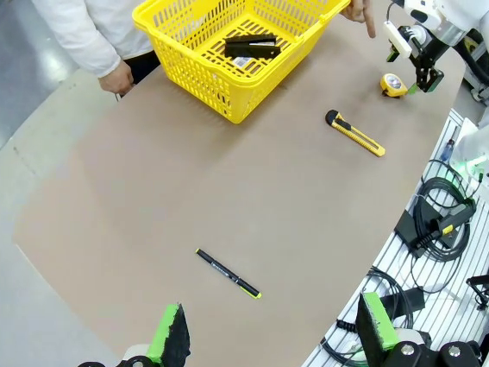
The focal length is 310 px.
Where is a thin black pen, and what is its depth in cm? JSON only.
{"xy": [228, 274], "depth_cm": 51.8}
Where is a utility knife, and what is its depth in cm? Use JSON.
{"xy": [354, 133], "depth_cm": 60.7}
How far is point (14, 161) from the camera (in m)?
1.431
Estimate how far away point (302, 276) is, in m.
0.536
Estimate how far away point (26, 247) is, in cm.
49.5
